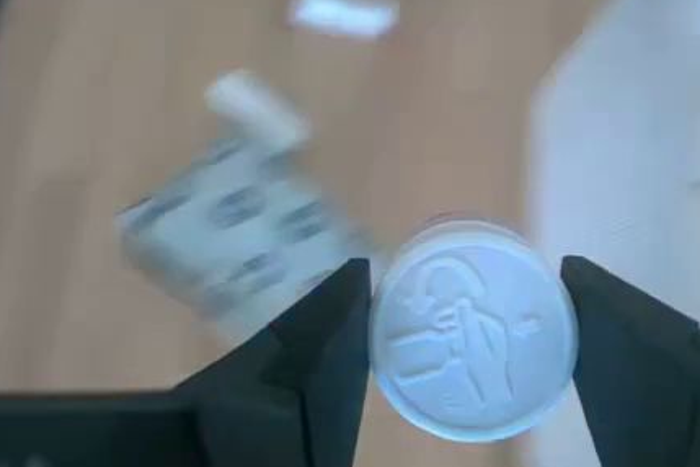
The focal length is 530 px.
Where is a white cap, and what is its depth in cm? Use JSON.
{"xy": [469, 330], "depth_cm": 8.9}
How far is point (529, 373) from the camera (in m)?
0.088
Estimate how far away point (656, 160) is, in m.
0.292
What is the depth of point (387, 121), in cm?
44.8
